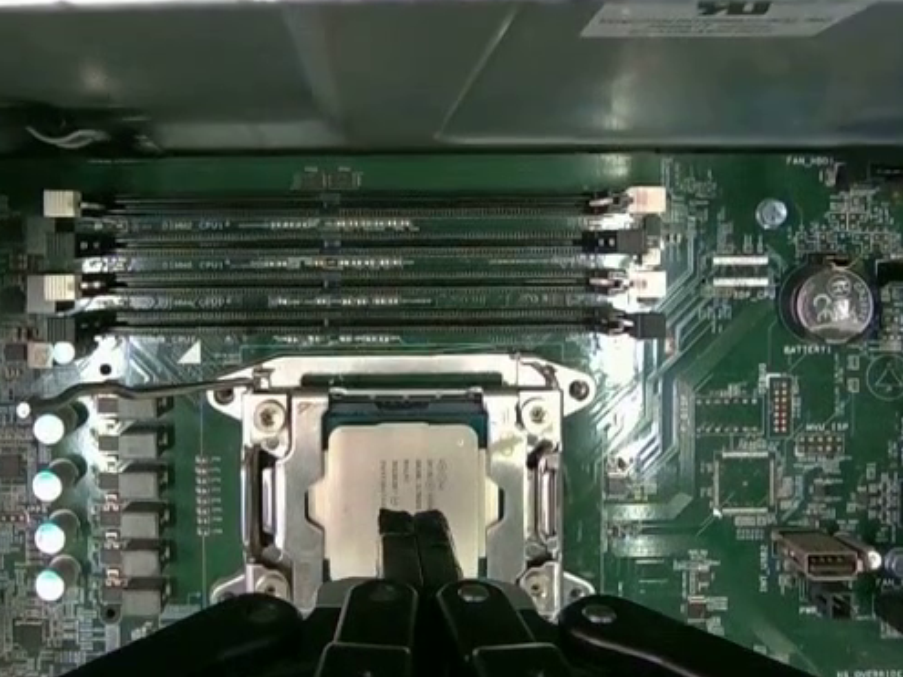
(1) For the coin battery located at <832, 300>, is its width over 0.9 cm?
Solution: Yes.
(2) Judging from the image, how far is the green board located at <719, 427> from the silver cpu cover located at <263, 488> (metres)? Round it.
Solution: 0.12 m.
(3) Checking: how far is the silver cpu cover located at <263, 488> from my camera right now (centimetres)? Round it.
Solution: 19 cm.
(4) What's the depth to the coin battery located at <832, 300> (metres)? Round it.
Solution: 0.19 m.
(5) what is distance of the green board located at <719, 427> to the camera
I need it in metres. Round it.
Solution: 0.19 m.
